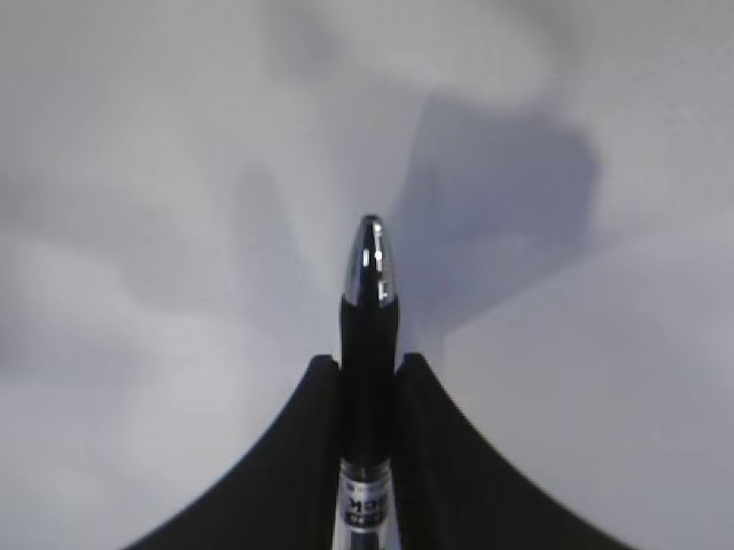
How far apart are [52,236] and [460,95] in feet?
0.33

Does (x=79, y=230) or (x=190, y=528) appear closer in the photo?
(x=190, y=528)

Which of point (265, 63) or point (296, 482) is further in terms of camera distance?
point (265, 63)

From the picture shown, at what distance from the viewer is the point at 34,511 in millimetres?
180

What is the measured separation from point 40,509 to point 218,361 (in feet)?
0.29

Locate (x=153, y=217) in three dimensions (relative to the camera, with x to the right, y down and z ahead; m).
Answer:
(-0.051, -0.008, 0.132)

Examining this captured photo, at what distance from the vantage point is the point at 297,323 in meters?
0.14

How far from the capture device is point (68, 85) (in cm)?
12.0

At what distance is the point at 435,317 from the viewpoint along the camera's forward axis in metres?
0.14

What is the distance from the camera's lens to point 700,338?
13.7 centimetres

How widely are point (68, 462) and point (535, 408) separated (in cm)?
13.6

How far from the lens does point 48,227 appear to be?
0.444 feet

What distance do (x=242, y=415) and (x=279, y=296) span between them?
4.0cm

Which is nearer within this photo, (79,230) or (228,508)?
(228,508)

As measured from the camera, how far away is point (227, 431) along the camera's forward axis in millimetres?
160

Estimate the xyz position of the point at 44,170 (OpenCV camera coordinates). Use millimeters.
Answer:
(-74, -19, 129)

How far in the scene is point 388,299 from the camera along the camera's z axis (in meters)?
0.10
